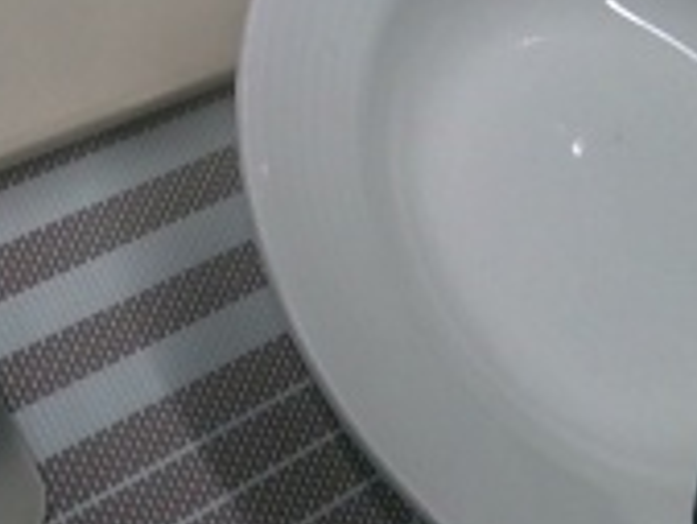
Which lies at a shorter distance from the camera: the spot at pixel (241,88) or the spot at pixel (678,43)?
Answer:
The spot at pixel (241,88)
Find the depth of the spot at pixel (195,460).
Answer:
18.5 centimetres
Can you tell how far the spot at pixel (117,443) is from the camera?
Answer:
18.0 centimetres
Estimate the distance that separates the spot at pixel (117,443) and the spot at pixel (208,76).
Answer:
8.6 centimetres
